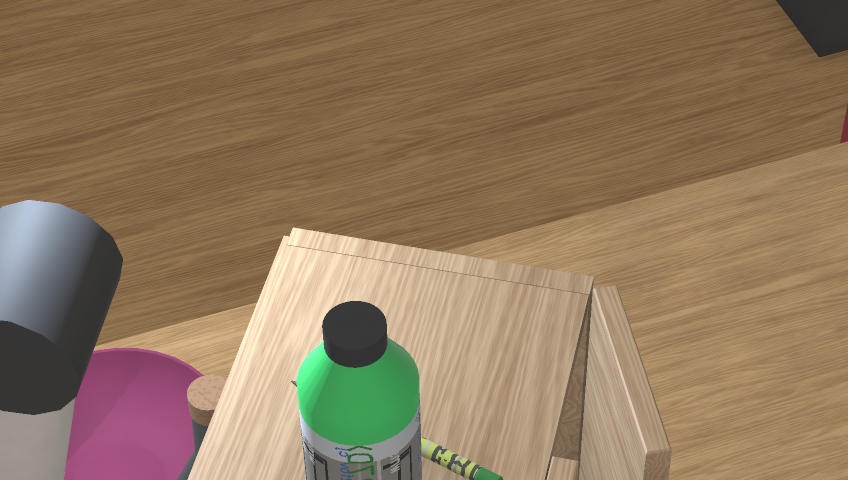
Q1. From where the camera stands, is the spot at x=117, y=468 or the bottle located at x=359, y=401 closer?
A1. The bottle located at x=359, y=401

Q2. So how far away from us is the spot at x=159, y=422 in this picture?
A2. 5.3 feet

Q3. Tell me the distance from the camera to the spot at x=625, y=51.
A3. 10.1 feet

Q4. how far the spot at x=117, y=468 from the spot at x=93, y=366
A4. 0.3 feet

